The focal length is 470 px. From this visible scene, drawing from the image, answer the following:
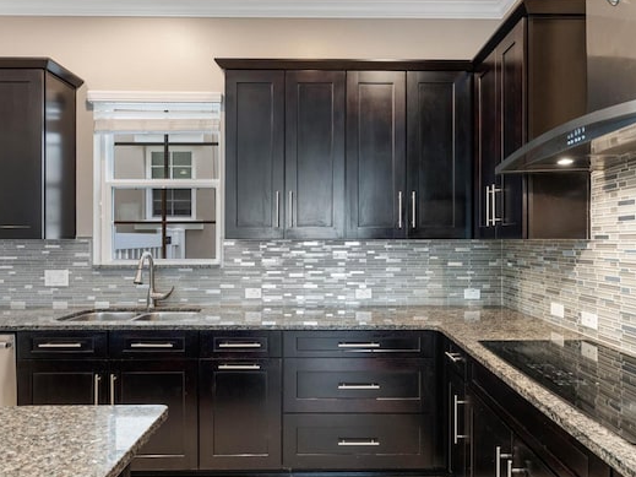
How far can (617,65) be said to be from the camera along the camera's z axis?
150 cm

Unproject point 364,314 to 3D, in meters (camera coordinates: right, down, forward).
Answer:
(0.29, 0.47, 2.87)

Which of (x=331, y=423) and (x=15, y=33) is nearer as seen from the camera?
(x=331, y=423)

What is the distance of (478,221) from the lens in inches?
111

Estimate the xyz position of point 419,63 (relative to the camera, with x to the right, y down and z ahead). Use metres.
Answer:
(0.63, -1.09, 2.89)

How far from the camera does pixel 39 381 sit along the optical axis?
2595 mm

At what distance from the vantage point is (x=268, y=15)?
3208mm

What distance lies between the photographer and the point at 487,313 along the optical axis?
2.93 meters

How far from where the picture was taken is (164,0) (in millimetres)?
3146

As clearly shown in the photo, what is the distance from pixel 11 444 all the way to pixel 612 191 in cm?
232

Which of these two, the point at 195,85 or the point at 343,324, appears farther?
the point at 195,85

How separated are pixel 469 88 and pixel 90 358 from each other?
8.98 ft

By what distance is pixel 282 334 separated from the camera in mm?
2598

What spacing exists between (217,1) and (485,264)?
2567 millimetres

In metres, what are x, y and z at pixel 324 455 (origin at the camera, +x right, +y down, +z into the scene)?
(0.04, 1.20, 2.60)

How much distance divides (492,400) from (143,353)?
1821 mm

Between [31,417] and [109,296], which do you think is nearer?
[31,417]

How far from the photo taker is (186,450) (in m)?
2.59

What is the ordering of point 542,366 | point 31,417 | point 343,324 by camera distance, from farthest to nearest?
point 343,324 > point 542,366 > point 31,417

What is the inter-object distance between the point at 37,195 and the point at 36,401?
1195mm

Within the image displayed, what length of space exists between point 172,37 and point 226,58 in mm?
465

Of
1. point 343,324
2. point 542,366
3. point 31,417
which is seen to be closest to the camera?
point 31,417

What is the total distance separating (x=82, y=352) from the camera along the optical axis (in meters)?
2.60
